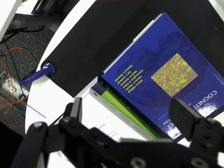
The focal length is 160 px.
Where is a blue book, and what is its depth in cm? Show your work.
Position in the image: (149, 58)
Edges: (141, 112), (200, 52)
Span in the image = sqrt((200 - 141)^2 + (112 - 52)^2) = 84 px
Real span: about 18.4 cm
Depth = focal length * real span / span in the image = 160 * 18.4 / 84 = 35.0 cm
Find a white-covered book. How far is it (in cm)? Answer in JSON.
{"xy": [96, 114], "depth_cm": 34.8}
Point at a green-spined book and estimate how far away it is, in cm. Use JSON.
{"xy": [125, 113], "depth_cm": 38.8}
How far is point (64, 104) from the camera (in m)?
0.437
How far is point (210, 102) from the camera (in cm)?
38.1
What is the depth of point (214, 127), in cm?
10.6
